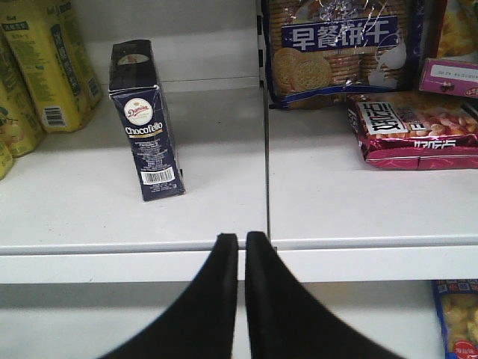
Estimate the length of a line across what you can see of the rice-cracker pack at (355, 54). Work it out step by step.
Real size ~ 19.1 cm
Edge pixels: (267, 54), (418, 54)
Size in pixels = 418 - 267 = 151 px
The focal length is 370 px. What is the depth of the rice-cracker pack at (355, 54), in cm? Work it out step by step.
Depth = focal length * real size / size in pixels = 370 * 19.1 / 151 = 46.8 cm
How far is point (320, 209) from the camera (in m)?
0.332
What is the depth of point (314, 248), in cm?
30.0
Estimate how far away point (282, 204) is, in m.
0.344
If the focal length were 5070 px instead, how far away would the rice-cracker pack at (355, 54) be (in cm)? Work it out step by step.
Depth = focal length * real size / size in pixels = 5070 * 19.1 / 151 = 641.3 cm
